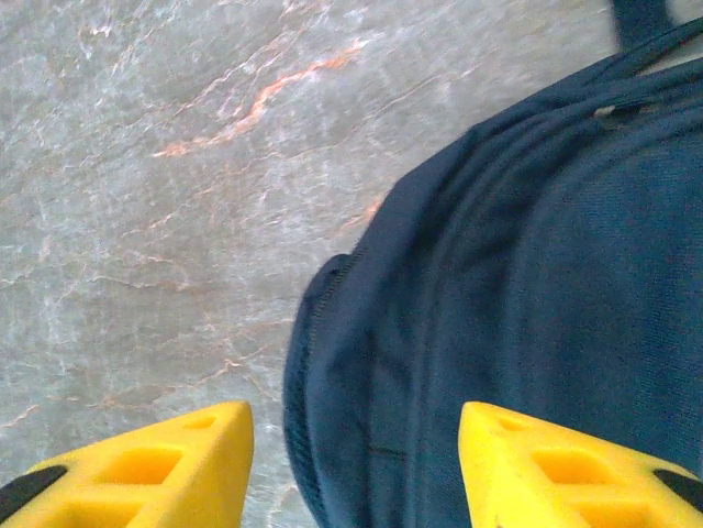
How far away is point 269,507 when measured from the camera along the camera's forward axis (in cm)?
29.4

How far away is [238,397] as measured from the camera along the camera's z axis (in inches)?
11.91

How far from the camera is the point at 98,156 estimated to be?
0.348 metres

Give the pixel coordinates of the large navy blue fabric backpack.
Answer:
[549, 275]

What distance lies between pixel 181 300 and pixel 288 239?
0.101 m

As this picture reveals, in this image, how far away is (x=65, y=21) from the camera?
14.17 inches

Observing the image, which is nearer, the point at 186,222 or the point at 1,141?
the point at 186,222

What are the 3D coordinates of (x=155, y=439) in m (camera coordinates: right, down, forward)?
(-0.034, 0.030, 0.072)

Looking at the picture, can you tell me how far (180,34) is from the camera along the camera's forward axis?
317mm

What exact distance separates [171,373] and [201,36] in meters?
0.250

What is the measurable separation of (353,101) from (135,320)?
23.5 centimetres

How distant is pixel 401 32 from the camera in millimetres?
259

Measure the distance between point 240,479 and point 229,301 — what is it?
23.0 cm

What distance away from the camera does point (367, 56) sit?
10.50 inches

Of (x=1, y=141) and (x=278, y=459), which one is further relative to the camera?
(x=1, y=141)

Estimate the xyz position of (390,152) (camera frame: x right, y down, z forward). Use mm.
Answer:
(21, -66, 262)

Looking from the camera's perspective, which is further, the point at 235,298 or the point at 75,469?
the point at 235,298

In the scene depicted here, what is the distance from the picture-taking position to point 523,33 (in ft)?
0.771
